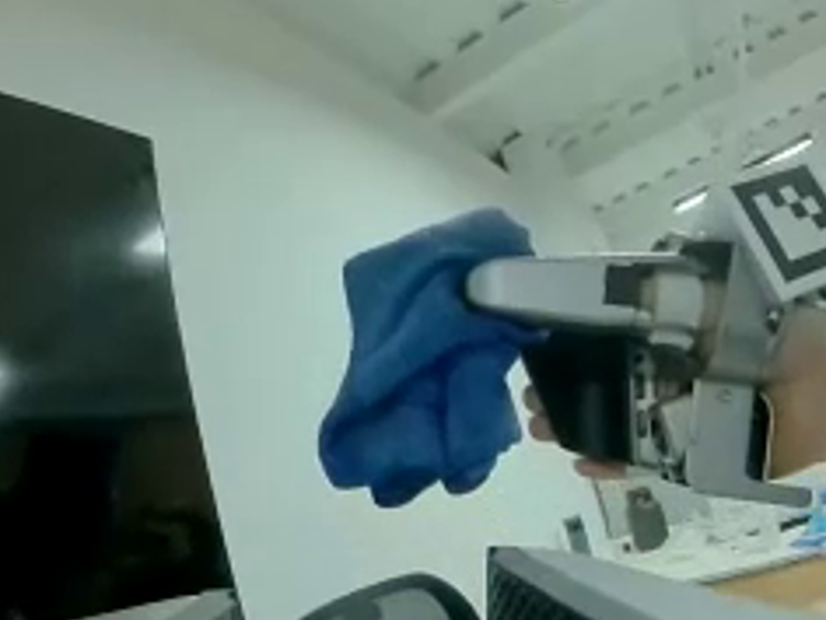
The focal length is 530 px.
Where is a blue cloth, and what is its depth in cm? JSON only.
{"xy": [425, 408], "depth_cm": 23.6}
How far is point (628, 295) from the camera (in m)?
0.218
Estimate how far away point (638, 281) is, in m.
0.218
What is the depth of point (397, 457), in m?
0.233
